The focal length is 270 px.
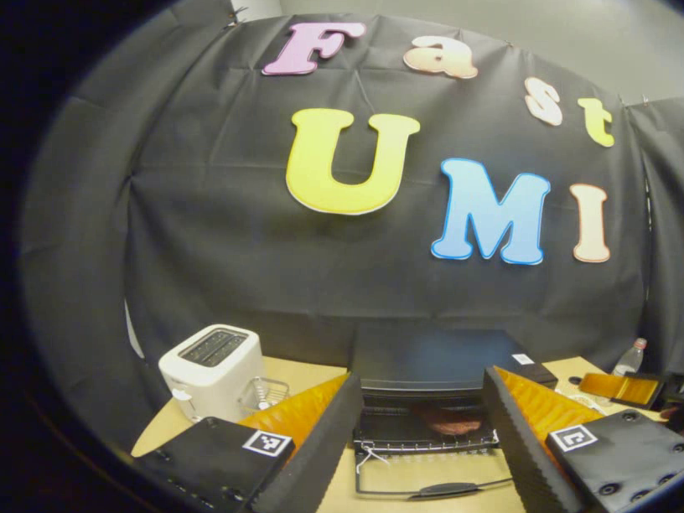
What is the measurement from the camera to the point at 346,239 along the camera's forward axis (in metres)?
0.656

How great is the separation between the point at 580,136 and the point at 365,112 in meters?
0.787

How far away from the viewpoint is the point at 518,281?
0.640 meters

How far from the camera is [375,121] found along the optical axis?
631 mm

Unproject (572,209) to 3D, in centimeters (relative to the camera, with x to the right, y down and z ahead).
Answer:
(72.0, -17.8, 60.8)

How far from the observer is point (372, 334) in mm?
517

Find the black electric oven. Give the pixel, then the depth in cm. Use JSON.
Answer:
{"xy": [435, 357], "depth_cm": 41.5}

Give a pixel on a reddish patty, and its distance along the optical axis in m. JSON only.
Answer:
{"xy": [456, 422], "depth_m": 0.344}

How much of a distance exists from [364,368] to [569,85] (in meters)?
1.305

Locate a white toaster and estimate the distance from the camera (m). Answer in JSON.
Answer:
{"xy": [212, 369], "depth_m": 0.368}

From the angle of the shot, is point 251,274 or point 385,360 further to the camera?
point 251,274

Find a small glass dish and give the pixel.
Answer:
(263, 392)

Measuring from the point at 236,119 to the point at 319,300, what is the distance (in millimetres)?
619

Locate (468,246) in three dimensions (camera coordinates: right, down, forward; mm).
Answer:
(329, -29, 646)

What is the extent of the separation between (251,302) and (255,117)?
0.565 metres

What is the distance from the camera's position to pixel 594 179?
1.943 ft

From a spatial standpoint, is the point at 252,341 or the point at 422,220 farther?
the point at 422,220

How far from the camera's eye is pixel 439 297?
65.9 centimetres

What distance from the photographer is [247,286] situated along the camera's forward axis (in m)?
0.670

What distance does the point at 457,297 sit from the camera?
0.657 meters
